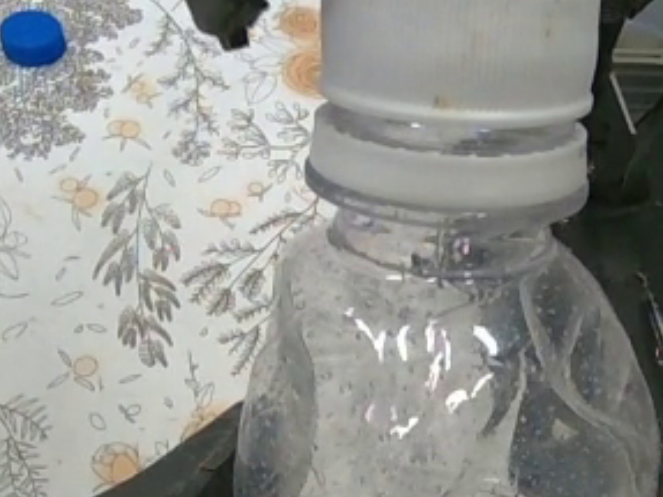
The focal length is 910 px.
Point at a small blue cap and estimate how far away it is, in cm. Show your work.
Location: (33, 35)
Edge pixels: (1, 38), (63, 38)
Size in pixels = 63 - 1 = 62 px
Physical size ≈ 2.9 cm
Distance = focal length · physical size / size in pixels = 910 · 2.9 / 62 = 42.6 cm
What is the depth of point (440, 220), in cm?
9.5
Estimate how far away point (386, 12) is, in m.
0.086
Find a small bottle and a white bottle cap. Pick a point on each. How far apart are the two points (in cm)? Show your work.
Small bottle: pixel (449, 458), depth ≈ 9.8 cm
White bottle cap: pixel (458, 40), depth ≈ 8.6 cm
Difference across the image ≈ 4.2 cm
Depth difference = 9.8 - 8.6 = 1.2 cm
Straight-line distance = √(difference across the image² + depth difference²) = √(4.2² + 1.2²) = 4.4 cm
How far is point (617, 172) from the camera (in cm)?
45.2
